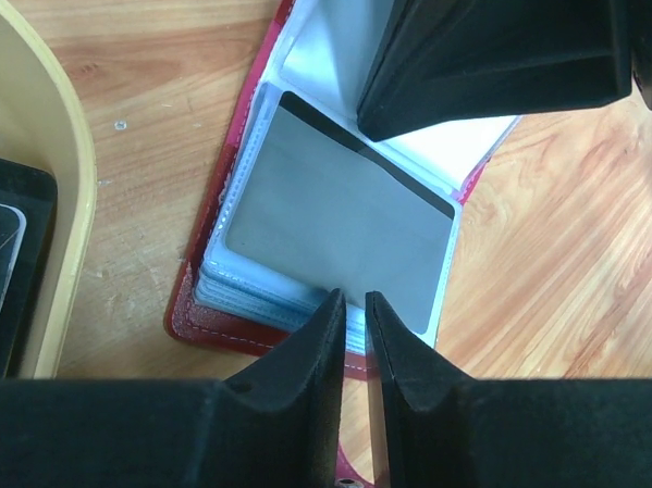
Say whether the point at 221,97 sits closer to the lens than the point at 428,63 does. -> No
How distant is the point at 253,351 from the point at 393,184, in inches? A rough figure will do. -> Just about 3 inches.
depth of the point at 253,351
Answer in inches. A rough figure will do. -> About 6 inches from the camera.
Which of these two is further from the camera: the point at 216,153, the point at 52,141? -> The point at 216,153, by depth.
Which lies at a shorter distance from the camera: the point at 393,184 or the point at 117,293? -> The point at 117,293, it seems.
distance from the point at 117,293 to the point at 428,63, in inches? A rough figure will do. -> Roughly 4 inches.
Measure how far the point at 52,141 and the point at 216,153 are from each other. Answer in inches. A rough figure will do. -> approx 2 inches
